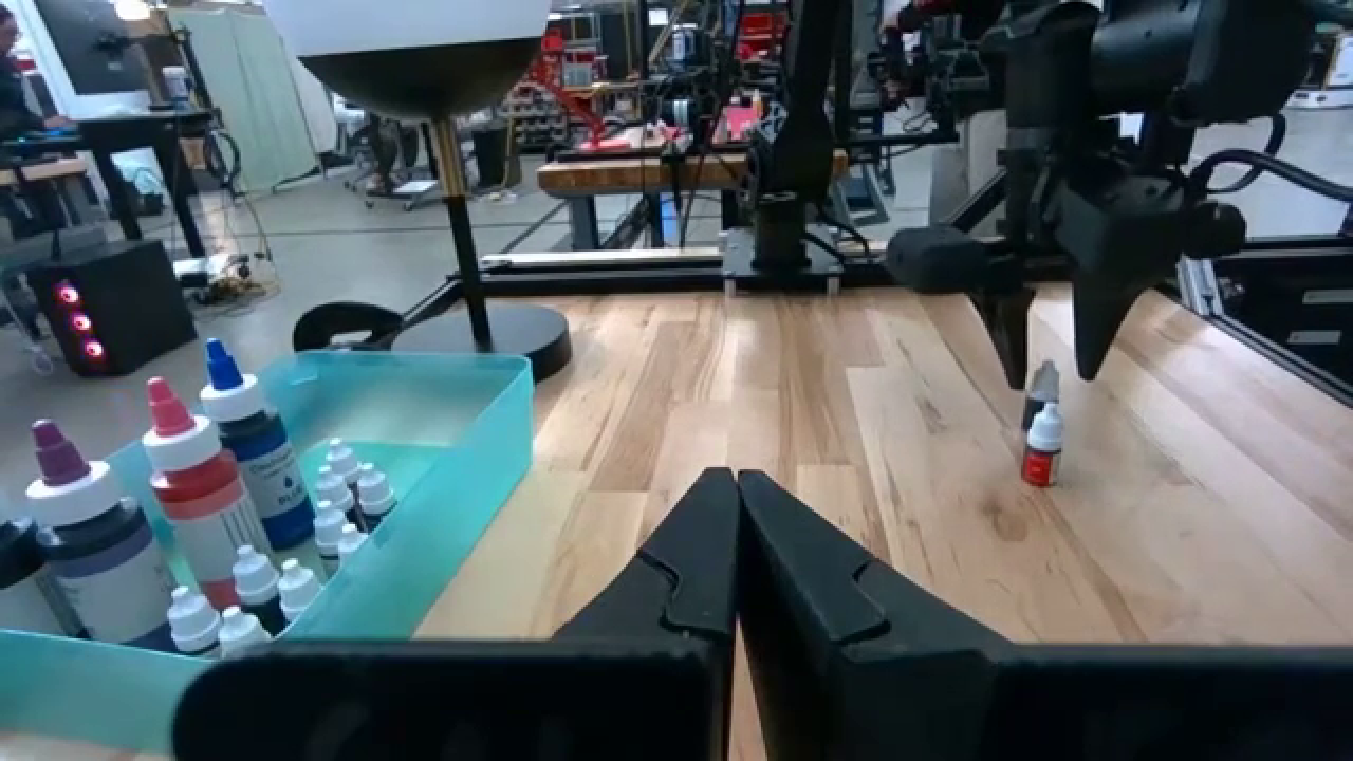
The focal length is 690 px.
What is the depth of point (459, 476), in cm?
36.9
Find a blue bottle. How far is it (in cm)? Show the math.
Location: (250, 425)
Opposite edges: (207, 343), (304, 540)
Size in the image = sqrt((304 - 207)**2 + (540 - 343)**2) = 220 px
Physical size ~ 11.9 cm
Depth = focal length * physical size / size in the image = 690 * 11.9 / 220 = 37.3 cm
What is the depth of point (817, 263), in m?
0.736
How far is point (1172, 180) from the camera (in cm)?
33.9
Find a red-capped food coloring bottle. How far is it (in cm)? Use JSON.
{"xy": [195, 478], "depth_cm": 31.5}
